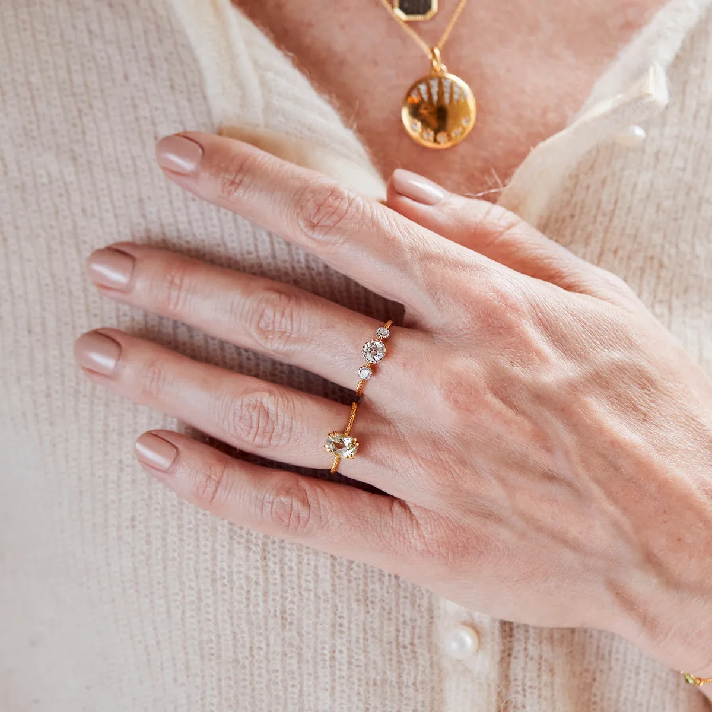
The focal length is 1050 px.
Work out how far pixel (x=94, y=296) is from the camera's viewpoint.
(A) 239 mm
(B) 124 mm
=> A
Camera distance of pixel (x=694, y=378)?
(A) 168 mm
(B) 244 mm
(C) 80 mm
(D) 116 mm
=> B
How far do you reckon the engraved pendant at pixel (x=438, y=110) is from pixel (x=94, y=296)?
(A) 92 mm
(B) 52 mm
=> A
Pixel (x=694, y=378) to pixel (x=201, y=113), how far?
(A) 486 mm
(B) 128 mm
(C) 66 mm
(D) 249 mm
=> B
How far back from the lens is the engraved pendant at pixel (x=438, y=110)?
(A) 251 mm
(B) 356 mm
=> A
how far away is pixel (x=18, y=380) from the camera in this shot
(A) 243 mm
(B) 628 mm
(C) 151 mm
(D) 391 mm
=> A
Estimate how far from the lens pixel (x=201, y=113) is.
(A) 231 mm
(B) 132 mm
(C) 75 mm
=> A
